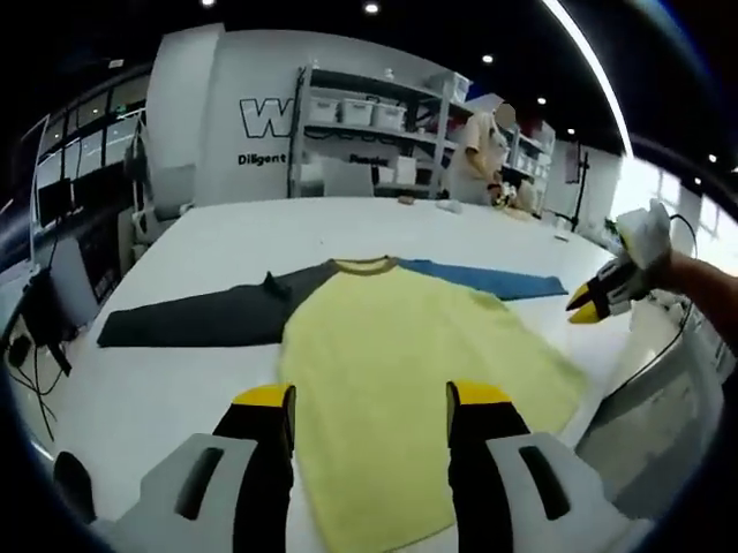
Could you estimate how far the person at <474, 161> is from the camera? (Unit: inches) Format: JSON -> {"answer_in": 53.8}
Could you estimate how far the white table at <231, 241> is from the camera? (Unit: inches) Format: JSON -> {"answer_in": 20.8}
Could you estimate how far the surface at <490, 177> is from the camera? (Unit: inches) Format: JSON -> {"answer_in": 57.8}
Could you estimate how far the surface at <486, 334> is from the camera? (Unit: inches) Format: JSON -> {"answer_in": 12.4}
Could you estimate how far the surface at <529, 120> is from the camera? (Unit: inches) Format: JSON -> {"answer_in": 133.2}
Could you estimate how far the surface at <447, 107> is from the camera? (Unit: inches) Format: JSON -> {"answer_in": 84.4}
